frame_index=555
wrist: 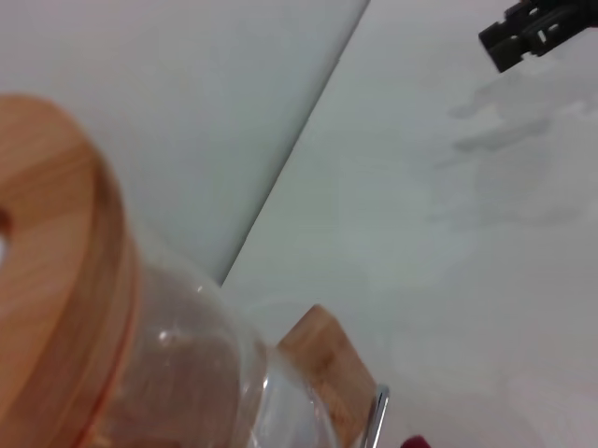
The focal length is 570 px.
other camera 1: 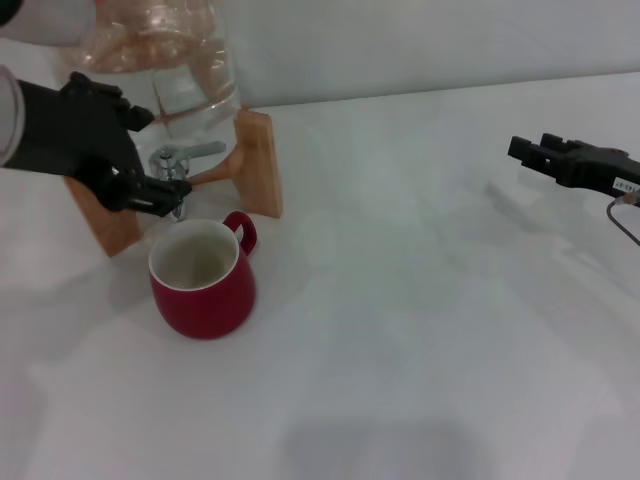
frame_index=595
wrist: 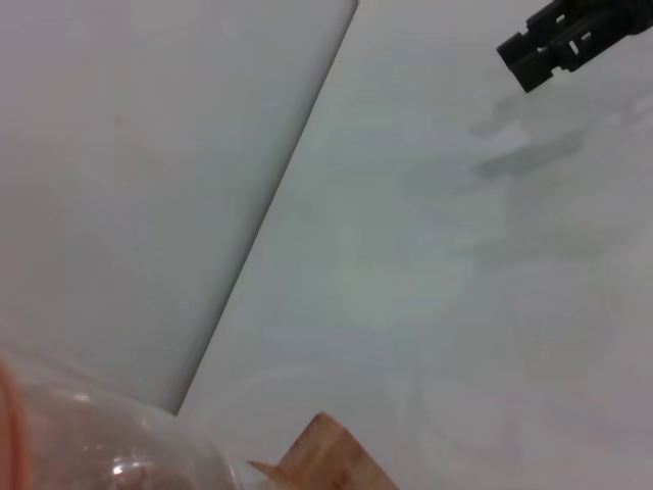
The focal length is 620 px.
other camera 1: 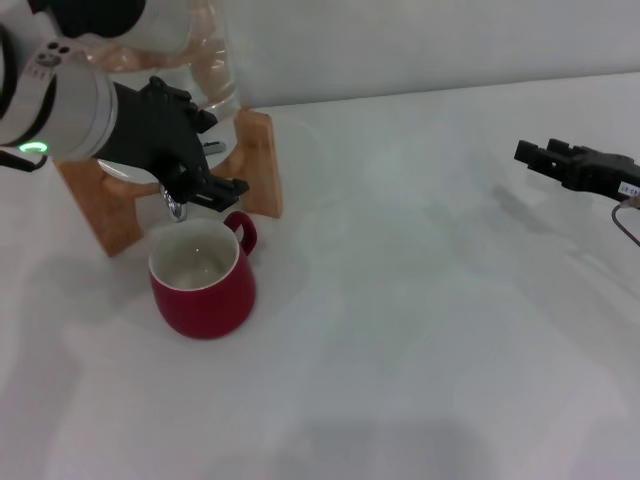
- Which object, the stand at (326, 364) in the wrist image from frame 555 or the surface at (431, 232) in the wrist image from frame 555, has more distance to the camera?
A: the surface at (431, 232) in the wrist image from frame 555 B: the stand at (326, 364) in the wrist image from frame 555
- A
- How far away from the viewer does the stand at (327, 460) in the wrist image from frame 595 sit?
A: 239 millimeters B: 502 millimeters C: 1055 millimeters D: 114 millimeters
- A
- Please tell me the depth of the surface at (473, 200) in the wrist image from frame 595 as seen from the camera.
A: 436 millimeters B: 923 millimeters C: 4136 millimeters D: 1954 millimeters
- A
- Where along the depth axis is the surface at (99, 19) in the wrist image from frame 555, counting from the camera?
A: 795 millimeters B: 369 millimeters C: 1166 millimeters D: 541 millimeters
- B
